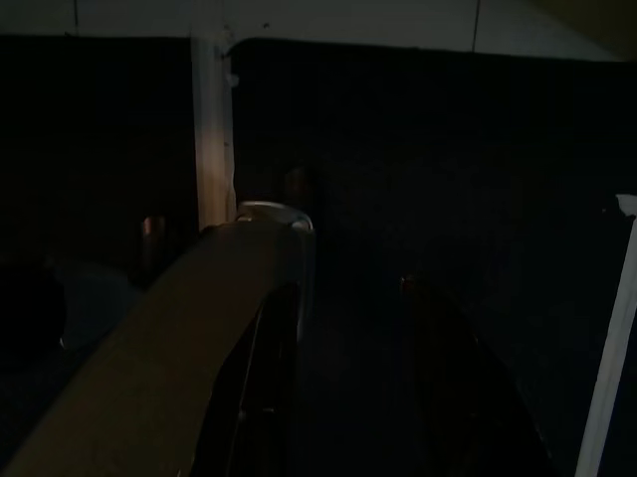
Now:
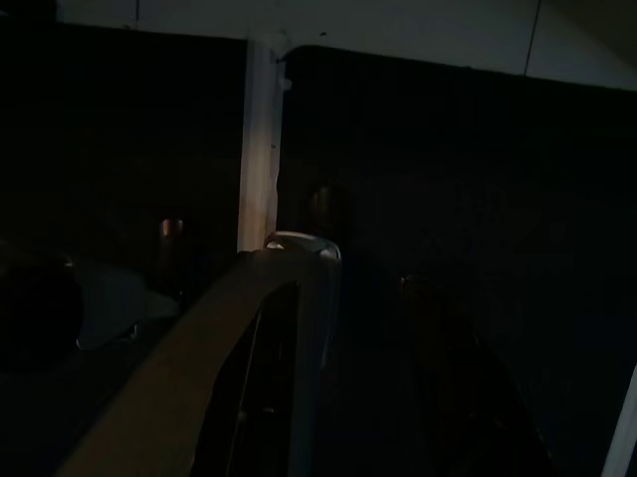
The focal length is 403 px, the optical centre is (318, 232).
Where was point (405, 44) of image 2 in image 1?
[350, 29]
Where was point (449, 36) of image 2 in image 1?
[393, 18]
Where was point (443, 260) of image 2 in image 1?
[407, 245]
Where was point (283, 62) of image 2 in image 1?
[228, 57]
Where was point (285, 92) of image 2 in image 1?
[233, 88]
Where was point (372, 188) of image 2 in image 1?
[330, 178]
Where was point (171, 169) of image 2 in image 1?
[127, 175]
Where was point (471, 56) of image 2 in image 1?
[417, 36]
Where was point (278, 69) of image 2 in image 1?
[224, 64]
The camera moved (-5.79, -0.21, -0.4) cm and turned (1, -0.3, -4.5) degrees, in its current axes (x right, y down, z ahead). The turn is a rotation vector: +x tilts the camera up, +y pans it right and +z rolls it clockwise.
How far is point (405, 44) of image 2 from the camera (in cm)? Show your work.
Same point in image 1: (350, 29)
Lens distortion: small
Corrected for the turn = (350, 29) rotated by (-1, 0.3, 4.5) degrees = (367, 41)
Parallax in x = 367 - 405 = -38 px
Pixels from centre = 367 - 318 = 49 px
Depth = (focal length * move right - pixels from centre * move ahead) / parallax = (403 * (-5.79) - 49 * (-0.4)) / (-38) = (-2333.37 - (-19.6)) / (-38) = -2313.77 / (-38) = 60.9 cm
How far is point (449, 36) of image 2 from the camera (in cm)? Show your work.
Same point in image 1: (393, 18)
Lens distortion: small
Corrected for the turn = (393, 18) rotated by (-1, 0.3, 4.5) degrees = (411, 33)
Parallax in x = 411 - 449 = -38 px
Pixels from centre = 411 - 318 = 93 px
Depth = (focal length * move right - pixels from centre * move ahead) / parallax = (403 * (-5.79) - 93 * (-0.4)) / (-38) = (-2333.37 - (-37.2)) / (-38) = -2296.17 / (-38) = 60.4 cm
